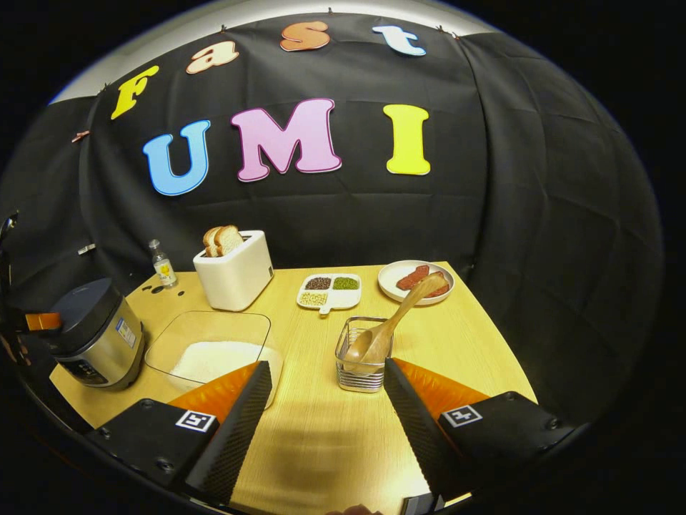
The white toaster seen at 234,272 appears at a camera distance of 470 mm.
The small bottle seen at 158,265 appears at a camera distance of 567 mm.
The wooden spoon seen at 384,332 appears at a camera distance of 289 mm.
